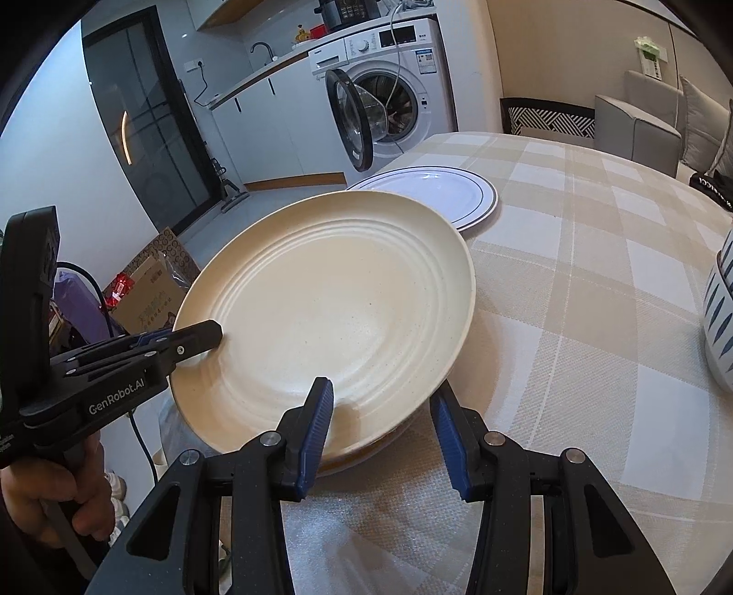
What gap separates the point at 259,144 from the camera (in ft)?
5.015

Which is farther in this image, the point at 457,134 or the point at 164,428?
the point at 457,134

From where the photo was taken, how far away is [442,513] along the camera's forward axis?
102 millimetres

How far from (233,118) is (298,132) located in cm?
65.2

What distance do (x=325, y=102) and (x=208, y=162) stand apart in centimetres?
117.4

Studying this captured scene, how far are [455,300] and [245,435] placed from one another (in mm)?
129

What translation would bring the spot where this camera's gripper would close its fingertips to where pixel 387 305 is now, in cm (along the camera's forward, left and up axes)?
(3.3, -0.3, 4.3)

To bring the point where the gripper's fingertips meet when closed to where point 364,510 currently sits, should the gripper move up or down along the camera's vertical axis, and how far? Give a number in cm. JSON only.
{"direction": "down", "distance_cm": 5.5}

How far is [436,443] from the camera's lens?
126mm

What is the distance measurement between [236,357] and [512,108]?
1633mm

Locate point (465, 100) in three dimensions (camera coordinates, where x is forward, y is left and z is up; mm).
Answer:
(811, -332, 836)

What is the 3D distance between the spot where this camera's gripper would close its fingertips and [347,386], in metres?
0.020

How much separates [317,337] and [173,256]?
139.1 centimetres

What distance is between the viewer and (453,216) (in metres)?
0.249

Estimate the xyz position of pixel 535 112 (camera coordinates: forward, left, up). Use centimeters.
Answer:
(100.7, -82.1, 107.5)

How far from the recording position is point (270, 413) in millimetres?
137

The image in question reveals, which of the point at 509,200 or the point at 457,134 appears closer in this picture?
the point at 509,200

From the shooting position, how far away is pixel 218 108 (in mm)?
1377

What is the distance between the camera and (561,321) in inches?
6.00

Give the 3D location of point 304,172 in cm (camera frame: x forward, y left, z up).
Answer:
(157.7, 47.8, 92.1)

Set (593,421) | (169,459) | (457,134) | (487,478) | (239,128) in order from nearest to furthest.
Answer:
1. (487,478)
2. (593,421)
3. (169,459)
4. (457,134)
5. (239,128)

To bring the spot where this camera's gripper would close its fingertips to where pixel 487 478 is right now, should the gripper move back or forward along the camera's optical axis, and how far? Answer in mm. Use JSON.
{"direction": "back", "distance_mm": 65}

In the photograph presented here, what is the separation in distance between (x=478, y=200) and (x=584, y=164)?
263mm

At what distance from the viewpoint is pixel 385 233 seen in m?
0.192

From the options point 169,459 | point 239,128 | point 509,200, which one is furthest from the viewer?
point 239,128

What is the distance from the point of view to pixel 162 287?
877 millimetres
